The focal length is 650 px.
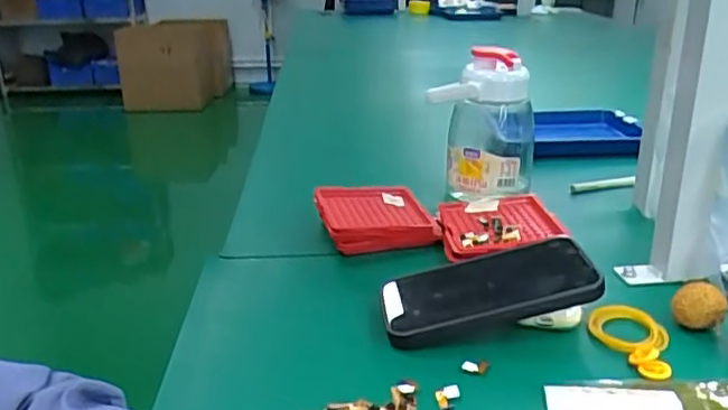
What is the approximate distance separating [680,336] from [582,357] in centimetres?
9.0

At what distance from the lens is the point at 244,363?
1.608 ft

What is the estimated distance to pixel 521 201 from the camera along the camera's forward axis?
648mm

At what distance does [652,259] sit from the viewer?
0.581 m

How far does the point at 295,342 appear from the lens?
49.6 cm

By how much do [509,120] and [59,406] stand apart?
1.872 ft

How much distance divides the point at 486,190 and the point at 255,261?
0.862ft

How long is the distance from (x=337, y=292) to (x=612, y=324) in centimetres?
21.3

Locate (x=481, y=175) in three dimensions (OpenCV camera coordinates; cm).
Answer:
(12.2, -3.1, 68.1)

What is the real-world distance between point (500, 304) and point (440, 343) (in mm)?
52

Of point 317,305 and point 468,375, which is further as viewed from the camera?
point 317,305

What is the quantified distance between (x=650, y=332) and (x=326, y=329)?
238 mm

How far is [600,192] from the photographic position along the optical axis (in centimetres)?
74.2

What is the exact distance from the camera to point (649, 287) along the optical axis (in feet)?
1.798

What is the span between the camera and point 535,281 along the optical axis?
1.571ft

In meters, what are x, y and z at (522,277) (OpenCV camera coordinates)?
(0.120, 0.055, 0.493)

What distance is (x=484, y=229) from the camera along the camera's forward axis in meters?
0.595

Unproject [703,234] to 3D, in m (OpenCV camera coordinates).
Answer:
(0.282, 0.025, 0.539)

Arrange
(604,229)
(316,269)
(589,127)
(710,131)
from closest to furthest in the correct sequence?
(710,131)
(316,269)
(604,229)
(589,127)

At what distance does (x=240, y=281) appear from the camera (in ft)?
1.813

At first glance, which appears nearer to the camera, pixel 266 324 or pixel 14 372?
pixel 14 372

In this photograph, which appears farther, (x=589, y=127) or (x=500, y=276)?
(x=589, y=127)

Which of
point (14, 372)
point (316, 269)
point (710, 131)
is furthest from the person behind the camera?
point (316, 269)
